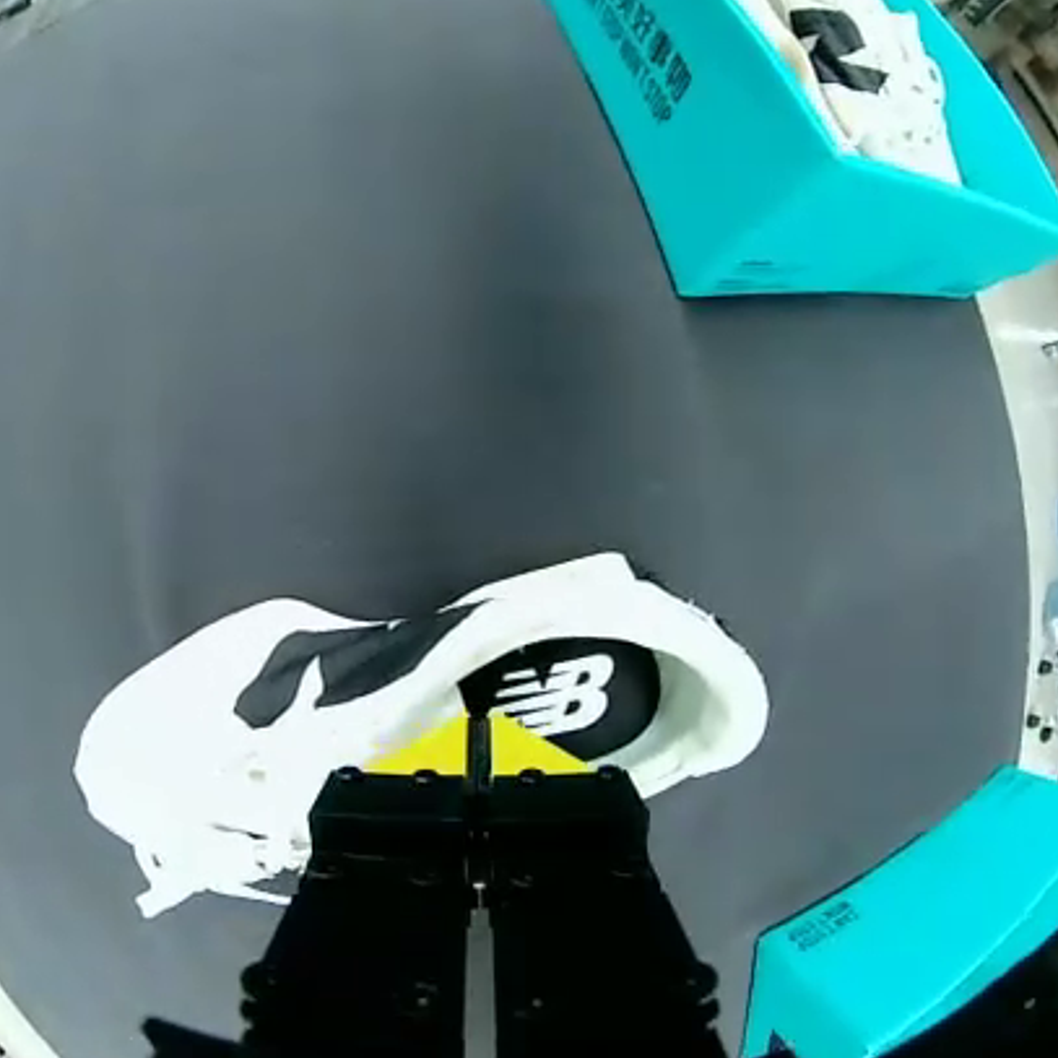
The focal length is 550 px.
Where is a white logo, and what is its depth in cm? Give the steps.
Location: (560, 705)
Edges: (504, 708), (601, 689)
Span in pixels = √((601 − 504)² + (708 − 689)²) = 99 px
Real span ≈ 3.9 cm
Distance = focal length × real span ÷ span in pixels = 550 × 3.9 ÷ 99 = 21.7 cm
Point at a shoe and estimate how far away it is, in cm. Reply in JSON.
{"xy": [209, 752], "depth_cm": 17.4}
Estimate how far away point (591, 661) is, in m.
0.205
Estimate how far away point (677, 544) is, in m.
0.258
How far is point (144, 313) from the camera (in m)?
0.240
